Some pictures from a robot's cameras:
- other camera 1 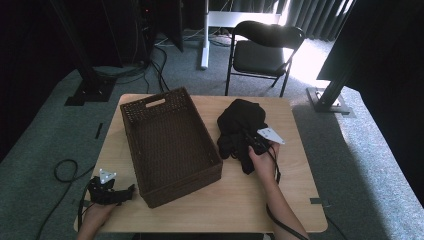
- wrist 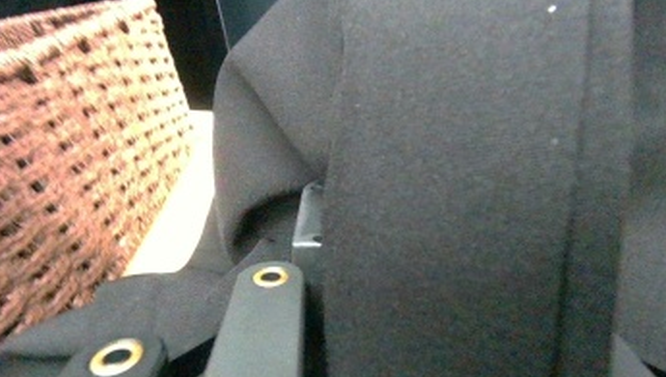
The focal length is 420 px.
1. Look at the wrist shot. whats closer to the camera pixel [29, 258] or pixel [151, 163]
pixel [29, 258]
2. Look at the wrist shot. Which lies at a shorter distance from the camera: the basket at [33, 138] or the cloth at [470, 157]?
the cloth
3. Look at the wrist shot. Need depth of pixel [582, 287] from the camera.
5.1 centimeters
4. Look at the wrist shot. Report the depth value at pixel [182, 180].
33.0 centimeters
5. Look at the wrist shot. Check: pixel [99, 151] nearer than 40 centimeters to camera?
yes
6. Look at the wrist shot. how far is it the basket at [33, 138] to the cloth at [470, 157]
20.1 centimeters
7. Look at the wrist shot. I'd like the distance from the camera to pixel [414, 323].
6.0 centimeters
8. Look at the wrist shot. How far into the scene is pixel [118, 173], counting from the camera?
24.8 centimeters
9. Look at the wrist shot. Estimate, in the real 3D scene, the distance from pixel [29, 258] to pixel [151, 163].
11.9 centimeters
